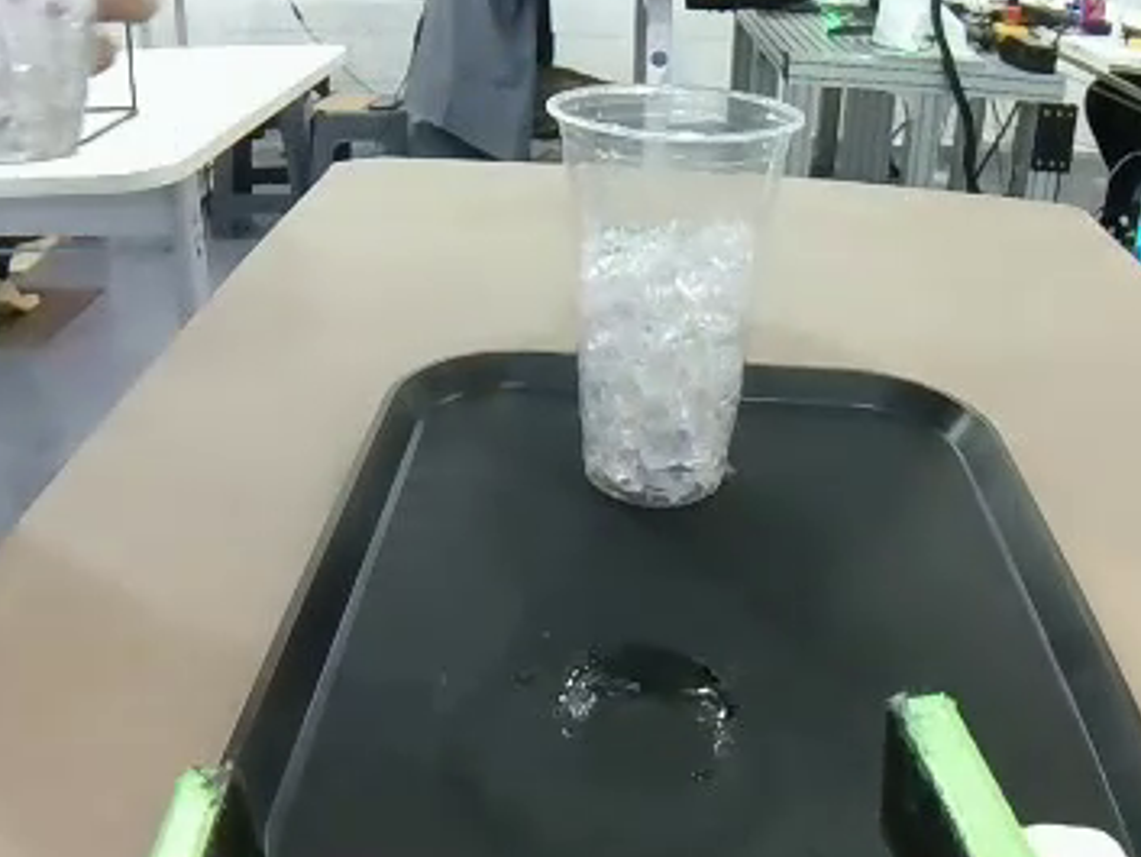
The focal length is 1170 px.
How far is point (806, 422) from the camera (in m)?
0.512
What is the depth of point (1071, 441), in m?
0.509
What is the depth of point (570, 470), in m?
0.474
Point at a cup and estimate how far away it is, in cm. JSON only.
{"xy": [677, 169], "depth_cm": 37.6}
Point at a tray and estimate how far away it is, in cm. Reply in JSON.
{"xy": [560, 729], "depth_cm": 33.7}
